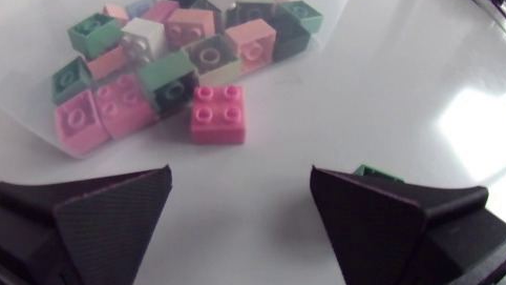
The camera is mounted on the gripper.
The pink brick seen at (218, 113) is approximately 0.030 meters in width.
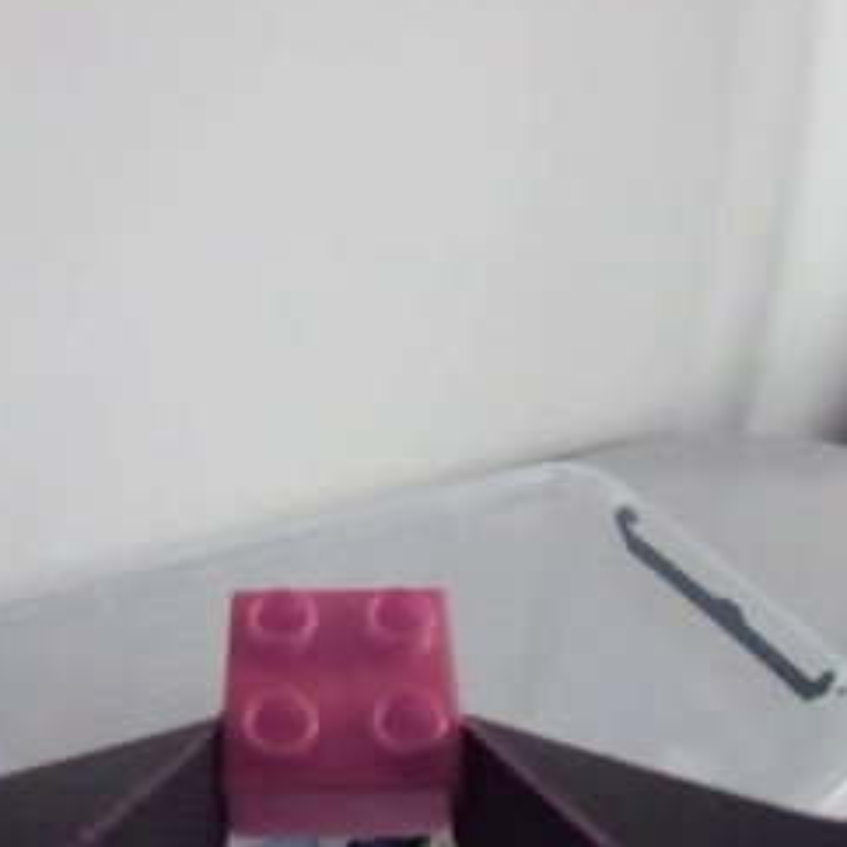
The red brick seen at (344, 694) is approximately 0.031 meters in width.
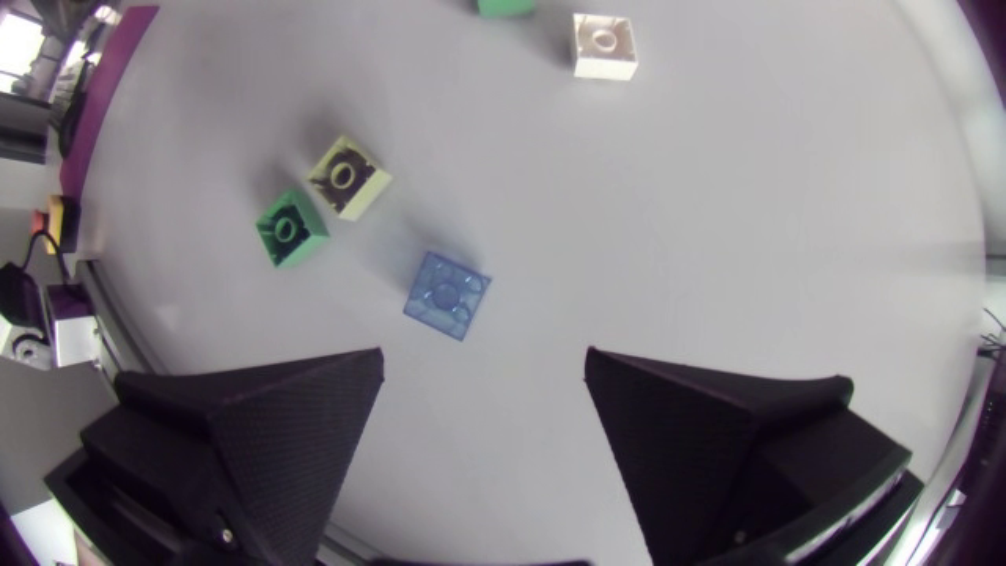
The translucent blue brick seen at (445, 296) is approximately 0.031 meters in width.
